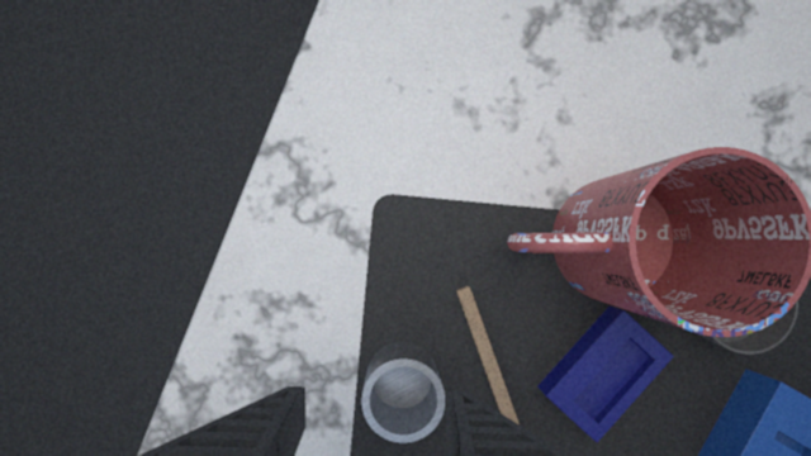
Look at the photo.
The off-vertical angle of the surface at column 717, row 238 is 1°.
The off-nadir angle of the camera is 2°.
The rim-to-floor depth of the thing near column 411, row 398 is 4.4cm.
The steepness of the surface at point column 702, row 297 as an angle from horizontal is 89°.
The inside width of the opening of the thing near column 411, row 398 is 3.9cm.
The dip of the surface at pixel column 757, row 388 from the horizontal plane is 90°.
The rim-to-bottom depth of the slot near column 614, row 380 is 0.8cm.
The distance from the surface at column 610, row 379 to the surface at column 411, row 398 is 13.0cm.
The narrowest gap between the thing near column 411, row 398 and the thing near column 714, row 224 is 8.2cm.
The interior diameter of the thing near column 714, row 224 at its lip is 8.0cm.
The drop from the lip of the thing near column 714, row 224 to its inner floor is 10.7cm.
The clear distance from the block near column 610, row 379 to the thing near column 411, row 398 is 6.7cm.
